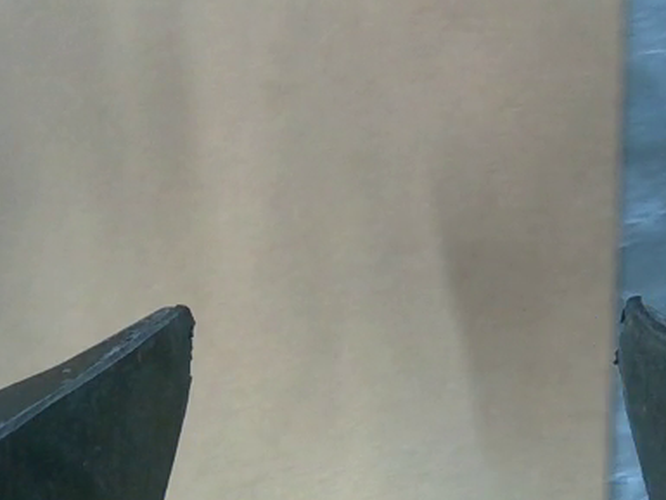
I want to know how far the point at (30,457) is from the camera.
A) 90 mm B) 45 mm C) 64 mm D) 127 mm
A)
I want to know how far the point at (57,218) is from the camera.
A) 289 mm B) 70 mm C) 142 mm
A)
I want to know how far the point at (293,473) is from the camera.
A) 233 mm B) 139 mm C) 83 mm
A)
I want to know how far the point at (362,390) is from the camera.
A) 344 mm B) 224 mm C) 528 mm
B)
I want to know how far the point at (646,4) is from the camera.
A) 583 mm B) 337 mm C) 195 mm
C)
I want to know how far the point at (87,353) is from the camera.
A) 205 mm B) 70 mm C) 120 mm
C)
